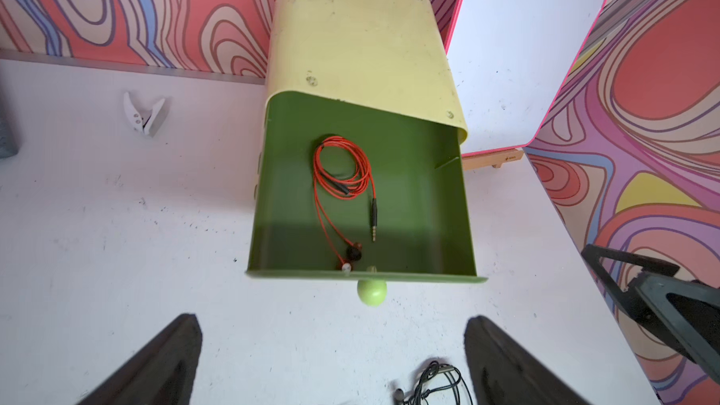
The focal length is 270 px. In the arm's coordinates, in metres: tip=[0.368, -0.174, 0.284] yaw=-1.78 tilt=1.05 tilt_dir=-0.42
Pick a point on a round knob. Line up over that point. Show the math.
Round knob: at (371, 291)
Spot straight below the gripper: (262, 347)
Error right in the picture ≈ 0.061 m
Error up in the picture ≈ 0.031 m
Picture right, in the arm's axes = (cos(yaw), sin(yaw)) = (cos(-1.78), sin(-1.78)) = (-0.208, -0.978)
Picture up, in the arm's axes = (-sin(yaw), cos(yaw)) = (0.978, -0.208)
Move = error right × picture right + error up × picture up = 0.061 × (-0.208, -0.978) + 0.031 × (0.978, -0.208) = (0.018, -0.066) m
Target = tip + move = (0.368, -0.174) + (0.018, -0.066) = (0.386, -0.240) m
Length of the move = √(0.018² + (-0.066)²) = 0.068 m
Lined up before moving (within 0.02 m)? 0.068 ≥ 0.02, so no
